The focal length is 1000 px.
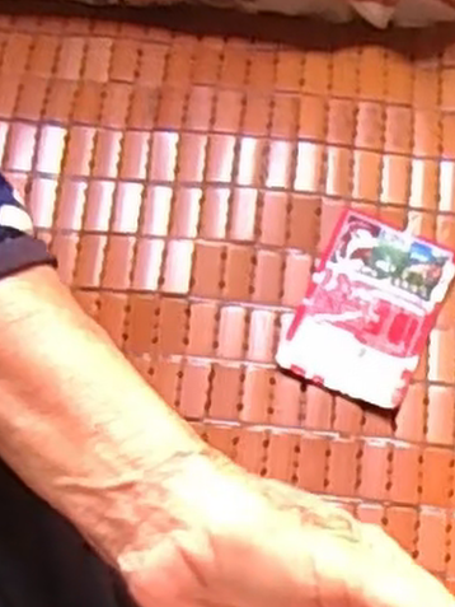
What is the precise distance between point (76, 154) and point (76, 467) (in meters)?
0.310

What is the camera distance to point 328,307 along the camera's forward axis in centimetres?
54.9

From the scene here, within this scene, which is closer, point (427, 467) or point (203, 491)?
point (203, 491)

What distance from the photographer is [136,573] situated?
312mm

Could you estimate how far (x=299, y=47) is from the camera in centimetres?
62.9

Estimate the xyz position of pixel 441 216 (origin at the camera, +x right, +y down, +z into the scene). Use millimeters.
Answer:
(121, -48, 569)

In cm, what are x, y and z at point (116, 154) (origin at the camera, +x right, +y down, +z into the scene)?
(-6.4, -8.4, 59.5)

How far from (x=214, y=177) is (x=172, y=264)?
0.193 feet

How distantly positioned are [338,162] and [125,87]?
0.137 metres

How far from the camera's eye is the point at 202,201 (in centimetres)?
57.9

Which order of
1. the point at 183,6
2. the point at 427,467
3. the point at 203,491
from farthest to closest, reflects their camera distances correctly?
the point at 183,6 → the point at 427,467 → the point at 203,491

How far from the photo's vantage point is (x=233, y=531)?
0.978ft

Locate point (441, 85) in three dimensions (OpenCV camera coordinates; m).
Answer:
(0.128, -0.128, 0.608)

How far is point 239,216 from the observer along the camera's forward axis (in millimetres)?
572

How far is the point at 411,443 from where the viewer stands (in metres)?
0.519

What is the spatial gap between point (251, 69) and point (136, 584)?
382 mm

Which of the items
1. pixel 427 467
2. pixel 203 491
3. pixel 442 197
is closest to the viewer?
pixel 203 491

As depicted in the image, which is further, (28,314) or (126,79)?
(126,79)

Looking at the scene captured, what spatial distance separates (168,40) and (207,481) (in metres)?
0.393

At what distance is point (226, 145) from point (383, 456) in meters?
0.202

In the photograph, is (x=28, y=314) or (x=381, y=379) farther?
(x=381, y=379)

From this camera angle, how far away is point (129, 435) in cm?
32.1

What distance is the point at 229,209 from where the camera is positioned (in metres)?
0.574
